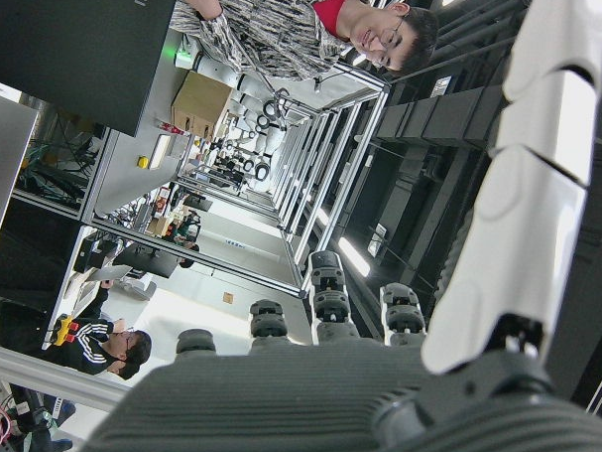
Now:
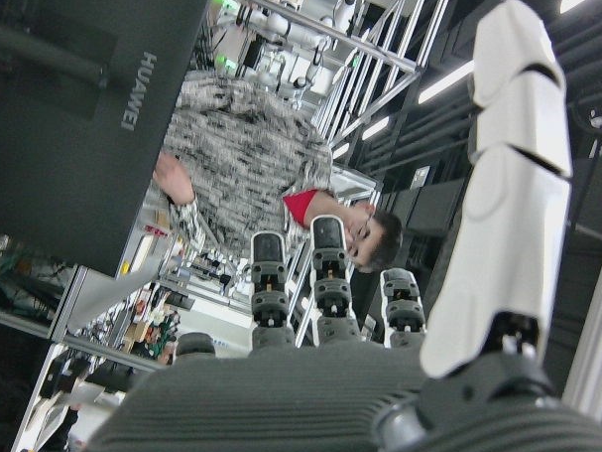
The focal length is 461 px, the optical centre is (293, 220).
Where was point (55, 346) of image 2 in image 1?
[84, 227]
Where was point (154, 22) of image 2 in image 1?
out of view
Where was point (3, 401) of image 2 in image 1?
[42, 273]
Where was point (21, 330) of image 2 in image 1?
[54, 211]
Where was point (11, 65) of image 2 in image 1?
out of view
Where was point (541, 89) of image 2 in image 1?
moved
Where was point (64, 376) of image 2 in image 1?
[95, 253]
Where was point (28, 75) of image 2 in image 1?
out of view
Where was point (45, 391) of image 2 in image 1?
[78, 266]
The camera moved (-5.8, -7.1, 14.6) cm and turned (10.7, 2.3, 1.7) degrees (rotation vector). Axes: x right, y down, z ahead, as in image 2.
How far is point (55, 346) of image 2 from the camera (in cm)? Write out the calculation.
Same point in image 1: (84, 227)
Lens distortion: small
With the camera's turn undone = (84, 227) rotated by (-10.7, -2.3, -1.7) degrees = (58, 322)
Parallax in y = 322 - 346 = -24 px
Pixels from centre = 322 - 220 = 102 px
Depth = (focal length * move down - pixels from centre * move ahead) / parallax = (461 * (-7.1) - 102 * 14.6) / (-24) = (-3273.1 - 1489.2) / (-24) = -4762.3 / (-24) = 198.4 cm
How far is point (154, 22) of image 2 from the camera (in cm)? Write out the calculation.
Same point in image 1: out of view, so can't triangulate
Depth: about 63.3 cm
